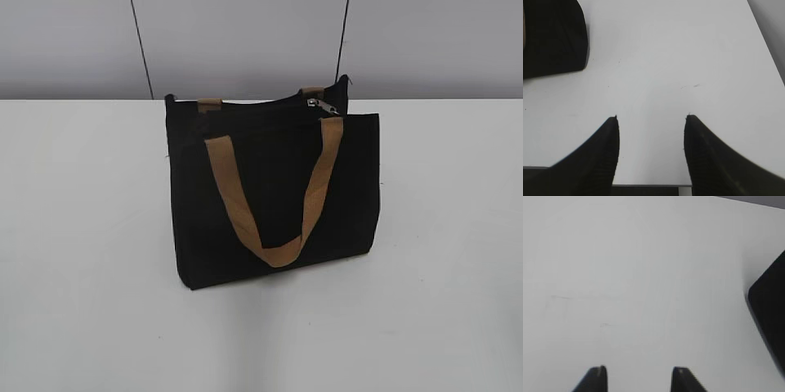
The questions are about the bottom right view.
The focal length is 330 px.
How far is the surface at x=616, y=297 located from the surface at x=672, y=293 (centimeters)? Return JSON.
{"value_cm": 7.9}
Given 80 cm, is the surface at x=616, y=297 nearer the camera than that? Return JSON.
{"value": true}
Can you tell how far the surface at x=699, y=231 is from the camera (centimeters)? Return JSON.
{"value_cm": 57.6}
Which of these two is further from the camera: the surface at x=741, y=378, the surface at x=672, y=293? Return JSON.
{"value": "surface at x=672, y=293"}
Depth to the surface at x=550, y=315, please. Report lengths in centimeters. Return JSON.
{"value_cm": 38.6}
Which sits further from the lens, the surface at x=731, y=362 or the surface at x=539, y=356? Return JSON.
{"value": "surface at x=731, y=362"}
